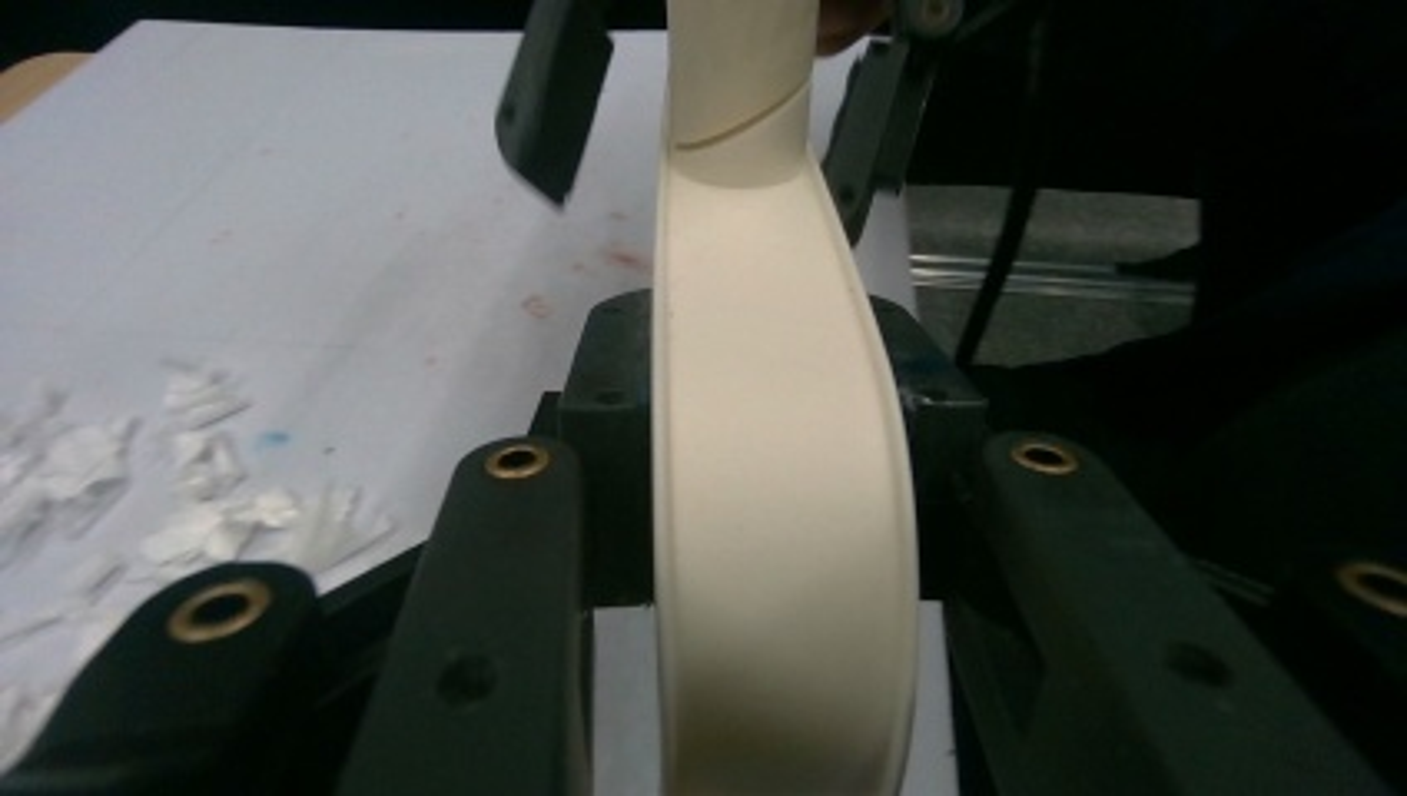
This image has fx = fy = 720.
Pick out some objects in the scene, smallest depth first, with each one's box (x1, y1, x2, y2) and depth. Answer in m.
crumpled white paper: [63, 551, 129, 604]; 0.221 m
crumpled white paper: [0, 388, 139, 567]; 0.246 m
crumpled white paper: [173, 431, 246, 501]; 0.247 m
crumpled white paper: [163, 365, 252, 431]; 0.268 m

